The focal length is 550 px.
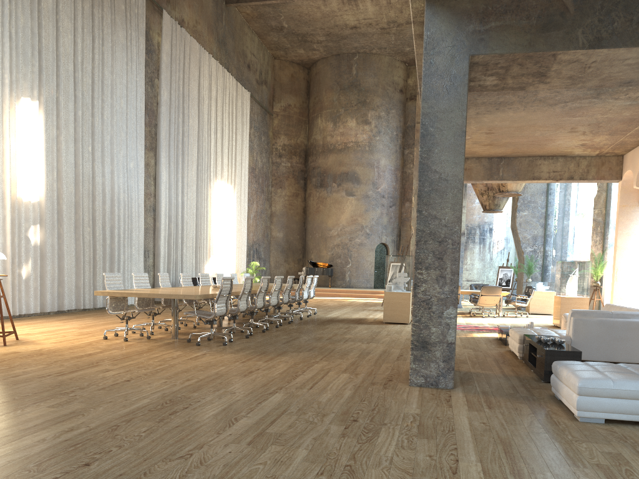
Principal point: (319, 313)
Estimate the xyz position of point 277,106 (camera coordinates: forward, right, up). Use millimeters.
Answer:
(27449, -2108, 10380)

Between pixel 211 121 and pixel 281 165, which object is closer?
pixel 211 121

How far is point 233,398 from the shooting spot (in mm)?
4871

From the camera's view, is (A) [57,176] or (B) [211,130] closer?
(A) [57,176]

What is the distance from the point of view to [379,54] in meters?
26.2

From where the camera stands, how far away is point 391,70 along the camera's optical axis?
87.3ft

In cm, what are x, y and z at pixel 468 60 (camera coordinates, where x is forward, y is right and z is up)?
(528, 144, 244)

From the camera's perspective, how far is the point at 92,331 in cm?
940

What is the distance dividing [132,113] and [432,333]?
40.7ft

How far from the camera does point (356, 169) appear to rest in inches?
1046

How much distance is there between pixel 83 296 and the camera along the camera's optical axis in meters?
13.1

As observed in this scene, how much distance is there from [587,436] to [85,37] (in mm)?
13496

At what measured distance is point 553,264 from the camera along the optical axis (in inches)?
2114

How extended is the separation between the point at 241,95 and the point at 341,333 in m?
16.0

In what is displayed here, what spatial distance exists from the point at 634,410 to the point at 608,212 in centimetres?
2061

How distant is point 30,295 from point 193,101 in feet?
32.3

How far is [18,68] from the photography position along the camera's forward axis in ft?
35.3

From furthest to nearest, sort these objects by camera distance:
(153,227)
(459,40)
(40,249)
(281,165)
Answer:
(281,165), (153,227), (40,249), (459,40)

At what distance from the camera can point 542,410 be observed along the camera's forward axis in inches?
187

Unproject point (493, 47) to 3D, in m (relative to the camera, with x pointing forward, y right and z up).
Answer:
(5.23, 1.66, 2.54)

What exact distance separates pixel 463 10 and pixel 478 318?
1034cm

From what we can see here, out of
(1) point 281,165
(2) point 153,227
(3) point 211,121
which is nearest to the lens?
(2) point 153,227

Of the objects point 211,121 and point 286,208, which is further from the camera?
point 286,208
